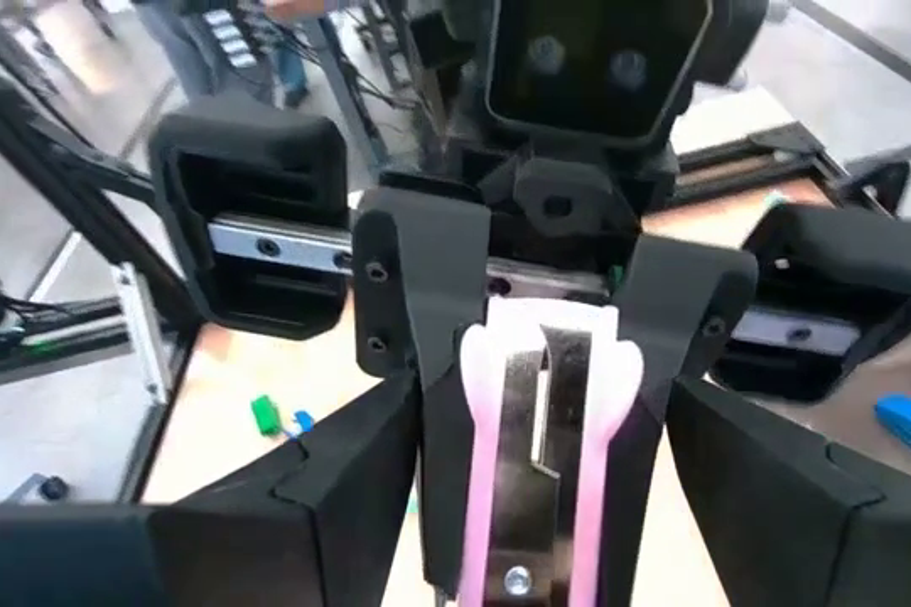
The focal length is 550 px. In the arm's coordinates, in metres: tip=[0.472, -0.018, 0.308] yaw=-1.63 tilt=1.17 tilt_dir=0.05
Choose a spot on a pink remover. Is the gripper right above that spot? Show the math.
Pink remover: at (542, 403)
Spot straight below the gripper: (549, 395)
Gap right in the image ~ 0.001 m
Gap up in the image ~ -0.013 m
Image right, in the arm's axes = (cos(yaw), sin(yaw)) = (cos(-1.63), sin(-1.63)) = (-0.059, -0.998)
Image up, in the arm's axes = (-sin(yaw), cos(yaw)) = (0.998, -0.059)
Move = gap right * image right + gap up * image up = 0.001 * (-0.059, -0.998) + (-0.013) * (0.998, -0.059) = (-0.013, 0.000) m
Goal = tip + move = (0.472, -0.018) + (-0.013, 0.000) = (0.459, -0.018) m
Length of the move = sqrt((-0.013)**2 + 0.000**2) = 0.013 m
Lined up (within 0.02 m)? 0.013 < 0.02, so yes
